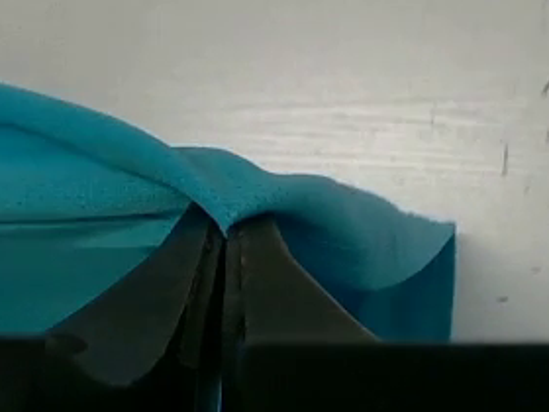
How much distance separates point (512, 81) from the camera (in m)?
0.39

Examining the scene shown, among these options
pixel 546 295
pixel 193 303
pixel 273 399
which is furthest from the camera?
pixel 546 295

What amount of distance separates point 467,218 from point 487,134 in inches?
1.75

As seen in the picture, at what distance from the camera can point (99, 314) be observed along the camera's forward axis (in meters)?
0.09

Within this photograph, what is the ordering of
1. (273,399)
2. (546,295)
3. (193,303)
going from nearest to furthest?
(273,399) < (193,303) < (546,295)

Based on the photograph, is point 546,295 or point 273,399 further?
point 546,295

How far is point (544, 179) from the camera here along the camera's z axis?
386 mm

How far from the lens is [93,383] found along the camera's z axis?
0.04 meters

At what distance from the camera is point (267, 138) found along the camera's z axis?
0.42m

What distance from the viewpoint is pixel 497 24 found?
39.6 cm

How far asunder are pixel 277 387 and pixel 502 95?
1.258 ft

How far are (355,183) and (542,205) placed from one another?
94 millimetres

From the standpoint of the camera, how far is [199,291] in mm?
95

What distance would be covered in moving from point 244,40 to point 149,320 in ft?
1.17

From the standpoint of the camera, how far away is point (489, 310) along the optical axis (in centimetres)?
38.8

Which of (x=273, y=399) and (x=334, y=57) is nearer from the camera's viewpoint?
(x=273, y=399)

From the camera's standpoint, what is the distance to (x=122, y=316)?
0.09 metres

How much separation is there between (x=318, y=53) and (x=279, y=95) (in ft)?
0.10

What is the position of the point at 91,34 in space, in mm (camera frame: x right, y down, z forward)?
(-109, -102, 448)

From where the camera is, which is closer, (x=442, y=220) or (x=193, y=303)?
(x=193, y=303)

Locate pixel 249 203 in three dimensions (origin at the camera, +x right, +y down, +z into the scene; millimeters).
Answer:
(-4, -1, 133)

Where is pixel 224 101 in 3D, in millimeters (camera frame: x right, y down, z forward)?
(-28, -59, 426)

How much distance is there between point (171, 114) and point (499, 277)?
0.642 ft
